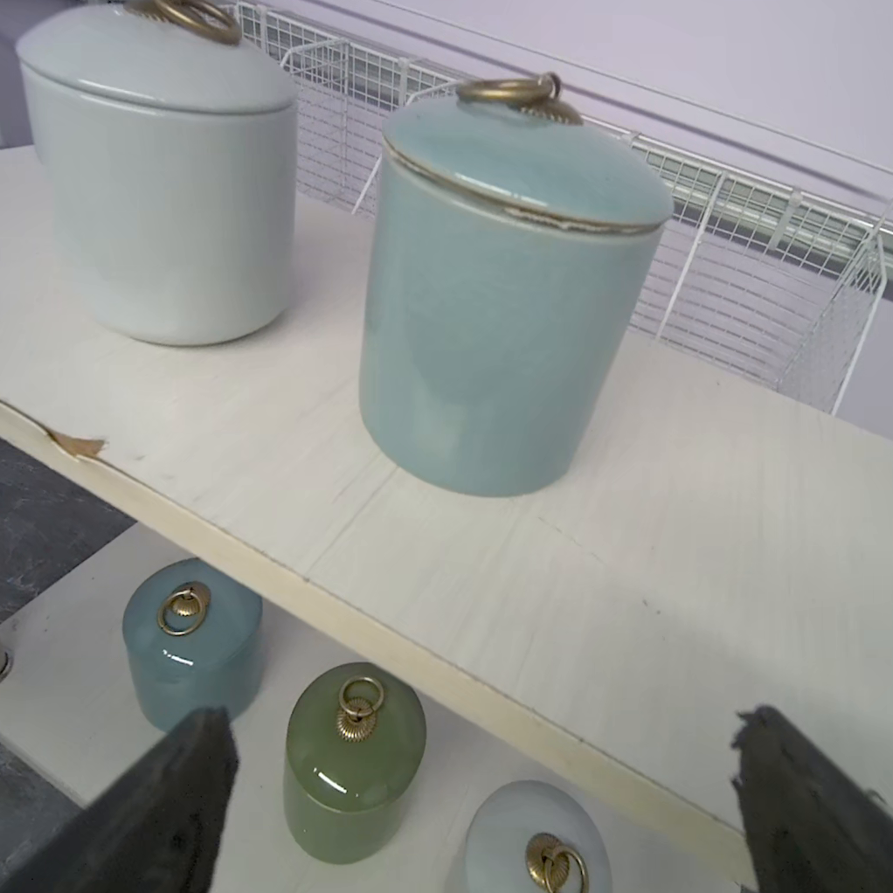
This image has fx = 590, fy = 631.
alignment offset from the gripper's centerline to the blue canister at (522,211)	right: 0.9 cm, up: 6.6 cm
forward distance from the fingertips along the gripper's pointing direction to the green canister at (359,720)	14.9 cm
three-part fingertip move to the white canister at (161,105)	left: 8.6 cm, up: 8.7 cm, forward: 11.0 cm
